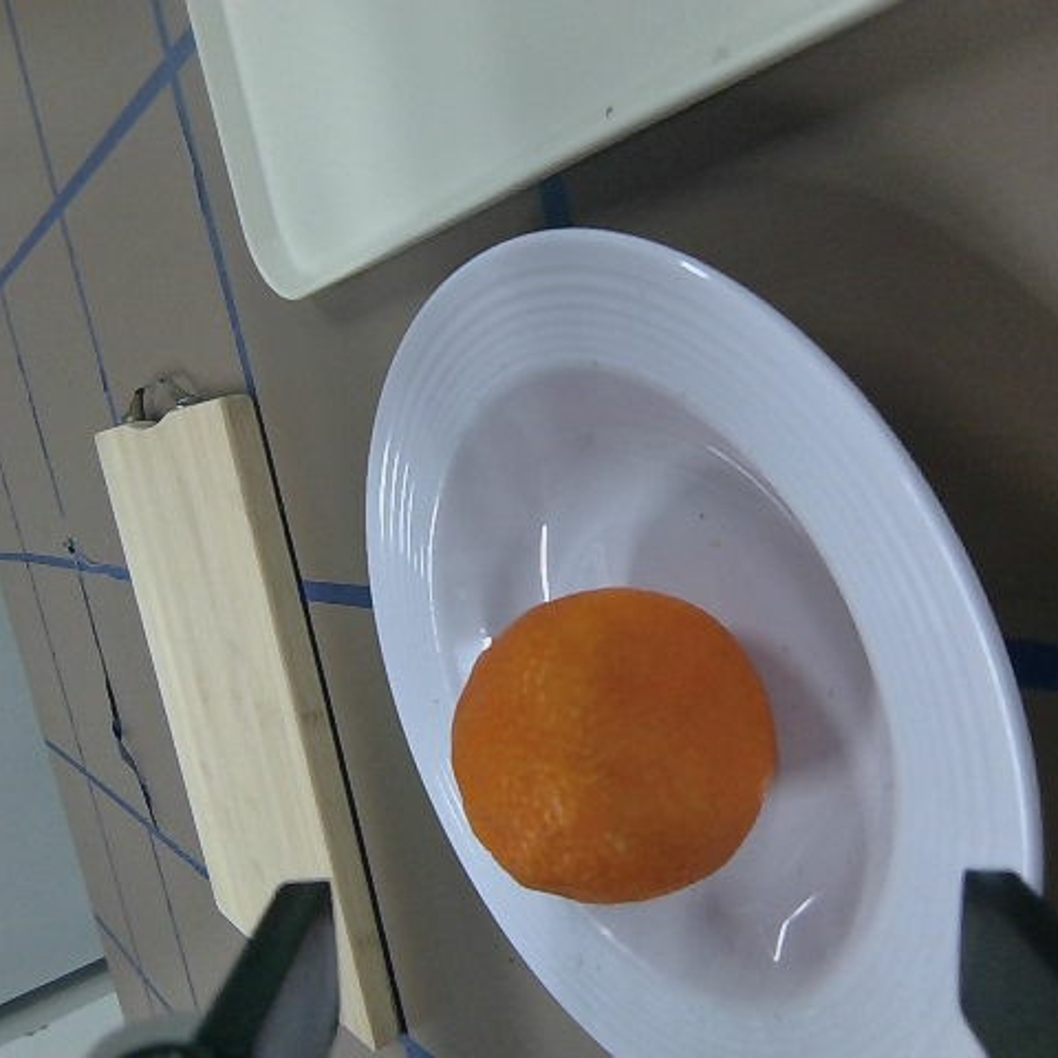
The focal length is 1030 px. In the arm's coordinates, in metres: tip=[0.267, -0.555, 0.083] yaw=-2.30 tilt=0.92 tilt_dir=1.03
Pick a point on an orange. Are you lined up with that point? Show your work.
Orange: at (613, 721)
Spot straight below the gripper: (905, 761)
Gap right in the image ~ -0.042 m
Gap up in the image ~ 0.005 m
Image right, in the arm's axes = (cos(yaw), sin(yaw)) = (cos(-2.30), sin(-2.30)) = (-0.666, -0.746)
Image up, in the arm's axes = (-sin(yaw), cos(yaw)) = (0.746, -0.666)
Move = gap right * image right + gap up * image up = -0.042 * (-0.666, -0.746) + 0.005 * (0.746, -0.666) = (0.032, 0.028) m
Target = tip + move = (0.267, -0.555) + (0.032, 0.028) = (0.299, -0.527) m
Distance to move = sqrt(0.032**2 + 0.028**2) = 0.043 m
Lined up (within 0.02 m)? 0.043 >= 0.02, so no
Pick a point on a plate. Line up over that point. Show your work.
Plate: at (598, 417)
Spot straight below the gripper: (905, 761)
Gap right in the image ~ -0.087 m
Gap up in the image ~ 0.059 m
Image right, in the arm's axes = (cos(yaw), sin(yaw)) = (cos(-2.30), sin(-2.30)) = (-0.666, -0.746)
Image up, in the arm's axes = (-sin(yaw), cos(yaw)) = (0.746, -0.666)
Move = gap right * image right + gap up * image up = -0.087 * (-0.666, -0.746) + 0.059 * (0.746, -0.666) = (0.102, 0.026) m
Target = tip + move = (0.267, -0.555) + (0.102, 0.026) = (0.369, -0.529) m
Distance to move = sqrt(0.102**2 + 0.026**2) = 0.105 m
Lined up already (within 0.02 m)? 0.105 >= 0.02, so no
